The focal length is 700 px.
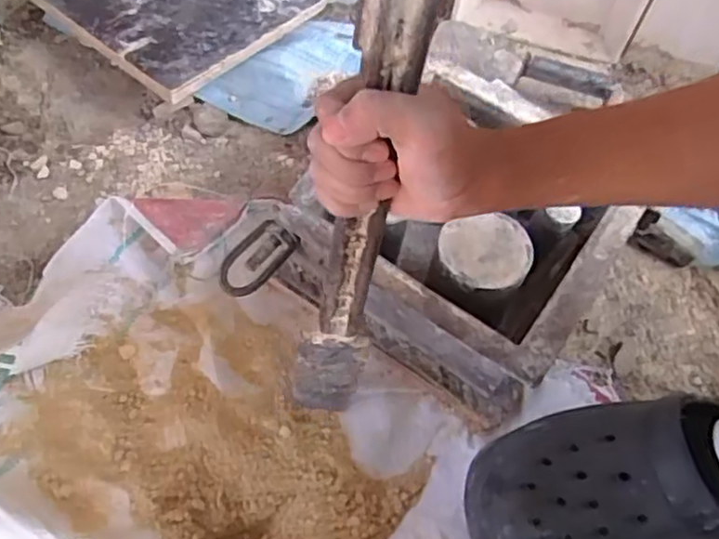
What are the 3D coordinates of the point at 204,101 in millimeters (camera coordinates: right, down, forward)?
(-181, -195, 787)

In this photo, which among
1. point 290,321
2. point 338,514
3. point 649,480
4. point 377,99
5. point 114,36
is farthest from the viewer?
point 114,36

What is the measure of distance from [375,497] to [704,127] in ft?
1.222

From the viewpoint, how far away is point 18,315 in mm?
526

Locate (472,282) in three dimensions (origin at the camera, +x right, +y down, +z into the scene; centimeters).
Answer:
(8.7, 0.9, 56.7)

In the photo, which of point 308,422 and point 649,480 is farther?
point 308,422

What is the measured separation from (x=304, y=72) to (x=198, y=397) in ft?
1.278

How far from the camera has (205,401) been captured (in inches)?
23.80

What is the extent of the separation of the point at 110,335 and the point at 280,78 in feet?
1.137

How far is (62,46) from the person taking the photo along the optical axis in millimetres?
803

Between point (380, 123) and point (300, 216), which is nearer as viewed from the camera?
point (380, 123)

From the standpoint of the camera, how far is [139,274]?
2.178 feet

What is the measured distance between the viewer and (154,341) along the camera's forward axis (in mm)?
632

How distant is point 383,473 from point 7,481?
0.305m

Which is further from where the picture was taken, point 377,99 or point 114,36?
point 114,36

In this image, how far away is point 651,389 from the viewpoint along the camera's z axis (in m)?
0.664

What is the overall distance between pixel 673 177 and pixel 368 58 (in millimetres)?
191

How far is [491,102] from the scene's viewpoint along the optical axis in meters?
0.662

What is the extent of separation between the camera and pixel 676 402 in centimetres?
55.6

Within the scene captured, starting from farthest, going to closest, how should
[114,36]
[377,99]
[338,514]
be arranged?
1. [114,36]
2. [338,514]
3. [377,99]

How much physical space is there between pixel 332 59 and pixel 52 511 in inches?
21.40

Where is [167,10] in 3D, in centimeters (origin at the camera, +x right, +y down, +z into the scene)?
(-22.5, -30.2, 78.0)

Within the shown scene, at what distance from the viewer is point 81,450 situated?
1.908 ft
